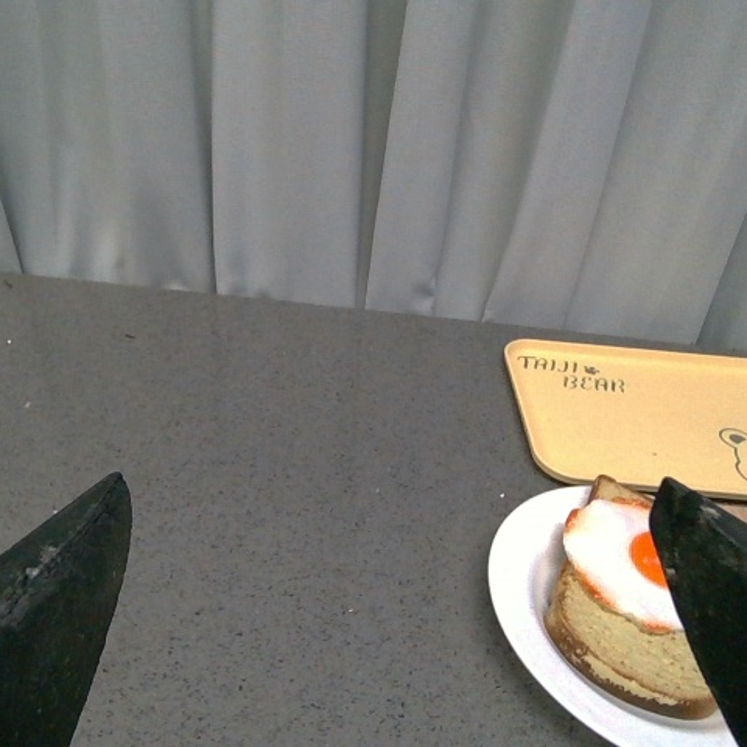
How much should the hand move in the plane perpendicular to the gripper's axis to point right at the plate @ (525,556)? Answer: Adjust 12.2 cm to the right and 24.2 cm down.
Estimate how much forward motion is left before the fingertips draw even with the plate @ (525,556). Answer: 22.3 cm from the fingertips.
